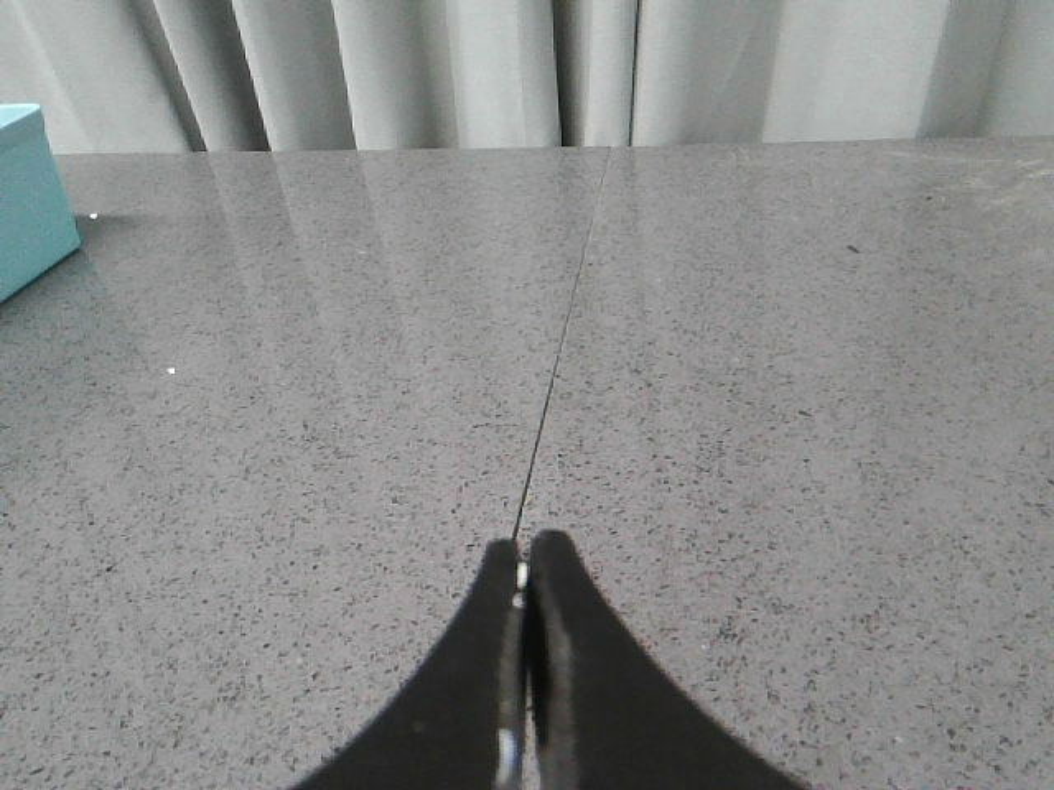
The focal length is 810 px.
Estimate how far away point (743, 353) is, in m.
0.426
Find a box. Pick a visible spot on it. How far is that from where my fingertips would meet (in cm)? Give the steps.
Where the fingertips would meet: at (542, 598), depth ≈ 11.7 cm
Box: at (38, 231), depth ≈ 55.2 cm
Ahead = object depth - fingertip depth = 55.2 - 11.7 = 43.5 cm
Right of the fingertips ≈ -32.9 cm
Down from the fingertips ≈ -12.9 cm
Total distance = sqrt(ahead^2 + right^2 + down^2) = sqrt(43.5^2 + (-32.9)^2 + (-12.9)^2) = 56.0 cm
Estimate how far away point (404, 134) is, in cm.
72.9
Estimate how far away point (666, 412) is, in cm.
39.0
